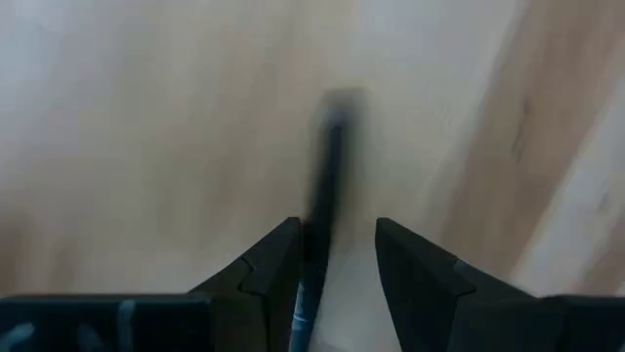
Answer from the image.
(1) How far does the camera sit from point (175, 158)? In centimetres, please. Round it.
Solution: It's roughly 10 cm from the lens.
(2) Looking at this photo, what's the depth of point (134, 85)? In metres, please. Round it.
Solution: 0.10 m from the camera.
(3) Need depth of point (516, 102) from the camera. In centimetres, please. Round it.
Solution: Maybe 11 cm.
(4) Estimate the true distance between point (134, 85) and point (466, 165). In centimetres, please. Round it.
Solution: Around 11 cm, point to point.
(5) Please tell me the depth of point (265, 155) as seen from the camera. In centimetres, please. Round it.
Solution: I'd estimate 11 cm.
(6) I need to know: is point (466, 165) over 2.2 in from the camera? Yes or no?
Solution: Yes.
